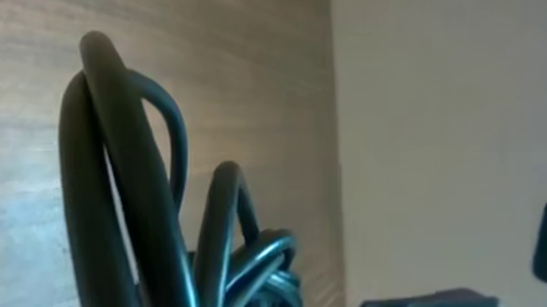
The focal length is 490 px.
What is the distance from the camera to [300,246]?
742mm

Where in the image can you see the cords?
(137, 254)

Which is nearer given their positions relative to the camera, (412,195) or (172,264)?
(172,264)

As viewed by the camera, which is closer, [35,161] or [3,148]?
[3,148]

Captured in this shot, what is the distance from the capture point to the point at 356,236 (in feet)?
2.993

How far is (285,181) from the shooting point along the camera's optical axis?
2.311ft

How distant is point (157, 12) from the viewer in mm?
470

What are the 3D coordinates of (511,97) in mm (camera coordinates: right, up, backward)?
(355, 82, -801)

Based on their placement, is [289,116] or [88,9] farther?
[289,116]

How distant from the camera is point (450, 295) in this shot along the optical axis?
9.90 inches

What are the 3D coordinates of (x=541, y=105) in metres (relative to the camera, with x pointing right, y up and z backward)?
(0.389, 0.068, -0.785)

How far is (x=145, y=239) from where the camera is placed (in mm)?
72

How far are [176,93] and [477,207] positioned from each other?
0.559 meters

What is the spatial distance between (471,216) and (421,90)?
22.2 centimetres

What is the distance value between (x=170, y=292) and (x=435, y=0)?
2.800ft

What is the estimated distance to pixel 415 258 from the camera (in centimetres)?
86.9

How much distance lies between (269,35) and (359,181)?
349 mm

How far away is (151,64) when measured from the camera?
1.497 feet
